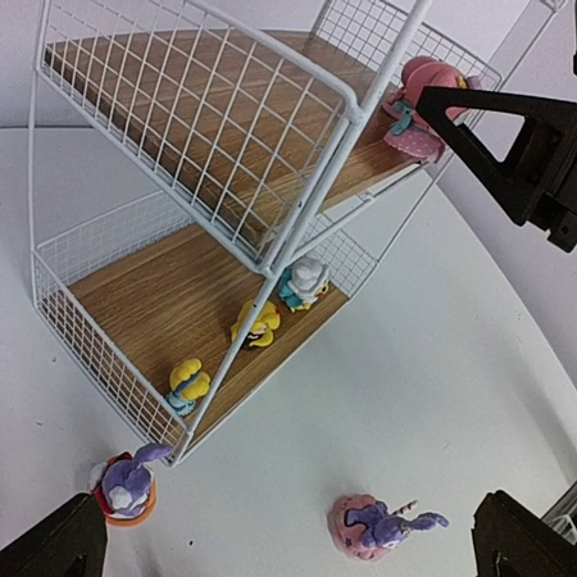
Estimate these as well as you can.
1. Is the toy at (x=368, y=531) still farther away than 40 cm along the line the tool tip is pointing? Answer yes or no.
no
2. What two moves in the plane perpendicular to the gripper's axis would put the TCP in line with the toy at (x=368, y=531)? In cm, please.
To line the gripper up with the toy at (x=368, y=531) in its own frame, it should move 6.4 cm to the right and 22.8 cm down.
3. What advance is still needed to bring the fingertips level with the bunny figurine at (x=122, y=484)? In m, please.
About 0.109 m.
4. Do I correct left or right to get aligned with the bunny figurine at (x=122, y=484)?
It's left for the bunny figurine at (x=122, y=484).
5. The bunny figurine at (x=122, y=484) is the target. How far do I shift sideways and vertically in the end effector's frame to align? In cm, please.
It's 10.6 cm to the left and 12.0 cm down in the gripper's frame.
